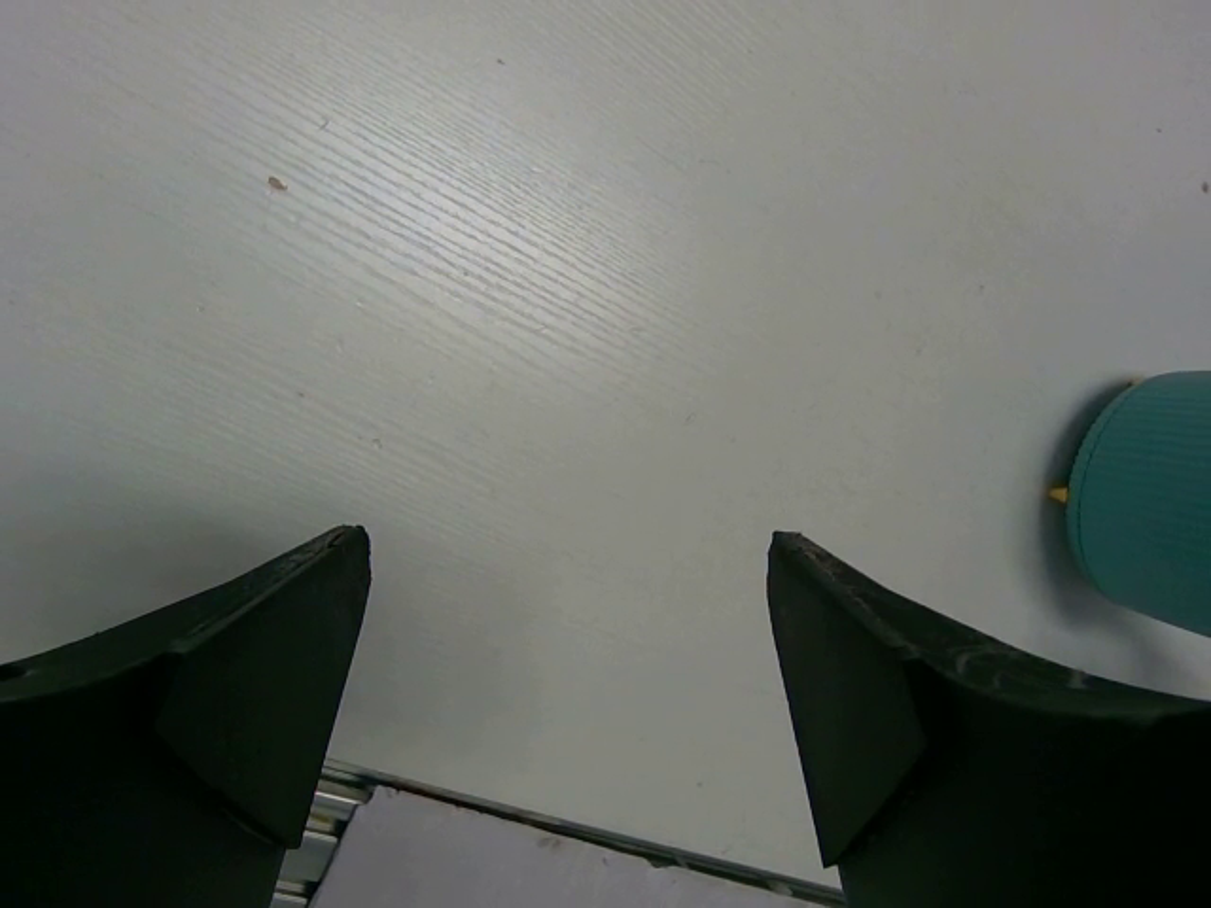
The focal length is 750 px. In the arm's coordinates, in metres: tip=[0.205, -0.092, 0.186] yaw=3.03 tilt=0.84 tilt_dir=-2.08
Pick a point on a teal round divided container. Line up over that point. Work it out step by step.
Teal round divided container: at (1141, 471)
Spot straight below the gripper: (415, 452)
Offset right in the picture ≈ 0.363 m
Offset up in the picture ≈ -0.021 m
Picture right, in the arm's axes = (cos(yaw), sin(yaw)) = (cos(3.03), sin(3.03)) = (-0.994, 0.111)
Picture up, in the arm's axes = (-sin(yaw), cos(yaw)) = (-0.111, -0.994)
Move = offset right · picture right + offset up · picture up = 0.363 · (-0.994, 0.111) + (-0.021) · (-0.111, -0.994) = (-0.358, 0.061) m
Goal = tip + move = (0.205, -0.092) + (-0.358, 0.061) = (-0.153, -0.031) m
Length of the move = √((-0.358)² + 0.061²) = 0.363 m
Already lined up (within 0.02 m)? 0.363 ≥ 0.02, so no
